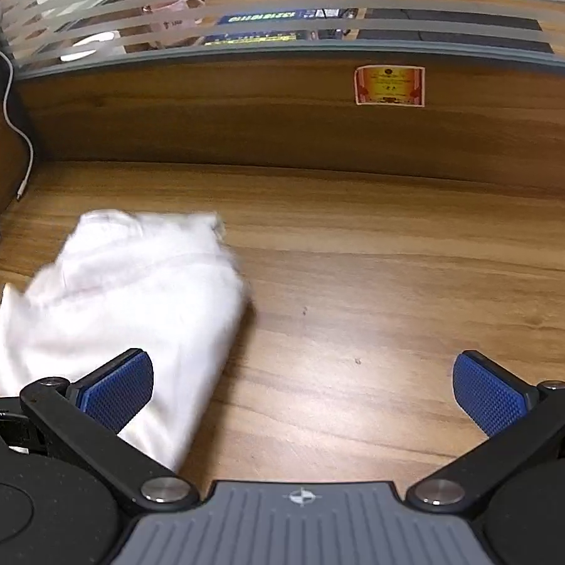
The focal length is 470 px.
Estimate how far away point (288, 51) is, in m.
0.378
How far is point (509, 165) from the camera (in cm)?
41.4
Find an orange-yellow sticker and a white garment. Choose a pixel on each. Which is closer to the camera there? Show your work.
Orange-yellow sticker: at (377, 84), depth ≈ 38.6 cm
White garment: at (153, 282), depth ≈ 33.7 cm
Comparison: 33.7 < 38.6
Closer to the camera: white garment
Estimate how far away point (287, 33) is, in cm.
38.3
